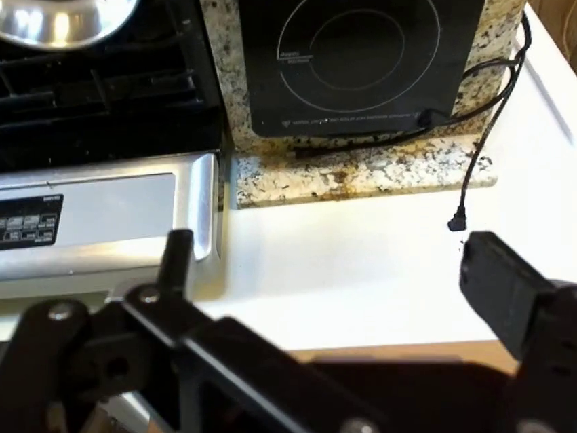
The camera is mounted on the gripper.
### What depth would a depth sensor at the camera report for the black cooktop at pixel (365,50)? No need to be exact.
65 cm.

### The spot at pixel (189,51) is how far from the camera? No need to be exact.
69 cm.

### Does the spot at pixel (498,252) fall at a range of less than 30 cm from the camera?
Yes.

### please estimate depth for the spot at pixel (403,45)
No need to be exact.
65 cm.

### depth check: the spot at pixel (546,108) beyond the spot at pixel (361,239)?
Yes.

